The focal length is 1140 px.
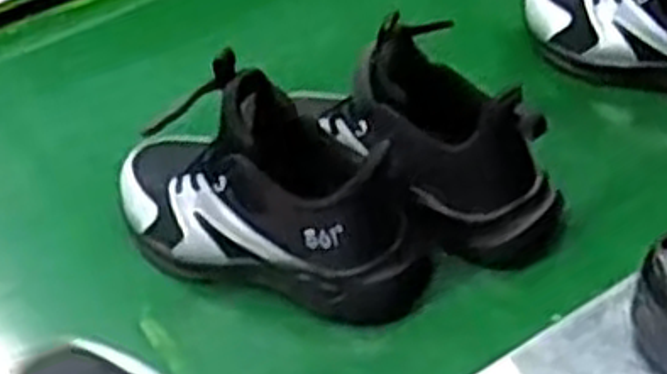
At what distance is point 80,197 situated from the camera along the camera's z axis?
0.75 m

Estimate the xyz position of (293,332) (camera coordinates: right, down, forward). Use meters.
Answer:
(-0.022, 0.082, 0.648)

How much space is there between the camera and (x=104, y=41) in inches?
34.92

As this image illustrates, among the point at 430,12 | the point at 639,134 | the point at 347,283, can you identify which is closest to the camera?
the point at 347,283

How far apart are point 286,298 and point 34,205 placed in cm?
19.1

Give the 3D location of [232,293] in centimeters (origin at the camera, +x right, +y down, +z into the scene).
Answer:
(-5.8, 6.2, 67.1)

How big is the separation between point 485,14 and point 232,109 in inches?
11.33

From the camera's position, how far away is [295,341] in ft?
2.11

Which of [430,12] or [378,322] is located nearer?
[378,322]

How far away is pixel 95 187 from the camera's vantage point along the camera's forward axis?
0.75 m

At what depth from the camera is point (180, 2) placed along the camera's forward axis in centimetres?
92.4

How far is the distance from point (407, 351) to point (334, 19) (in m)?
0.34

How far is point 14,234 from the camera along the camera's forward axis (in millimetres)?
733

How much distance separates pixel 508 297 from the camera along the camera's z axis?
0.63 m

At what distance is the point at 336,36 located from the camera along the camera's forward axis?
34.02 inches

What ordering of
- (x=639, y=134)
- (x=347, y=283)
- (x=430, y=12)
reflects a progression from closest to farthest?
(x=347, y=283)
(x=639, y=134)
(x=430, y=12)

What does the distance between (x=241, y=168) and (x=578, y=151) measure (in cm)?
23.9

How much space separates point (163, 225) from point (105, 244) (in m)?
0.06

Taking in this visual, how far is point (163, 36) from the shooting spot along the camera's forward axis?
88.9 cm

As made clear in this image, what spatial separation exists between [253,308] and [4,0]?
41.6 cm

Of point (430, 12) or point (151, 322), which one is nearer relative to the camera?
point (151, 322)

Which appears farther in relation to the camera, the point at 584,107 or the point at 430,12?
the point at 430,12

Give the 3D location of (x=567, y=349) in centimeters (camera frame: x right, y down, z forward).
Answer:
(11.8, 8.2, 56.8)
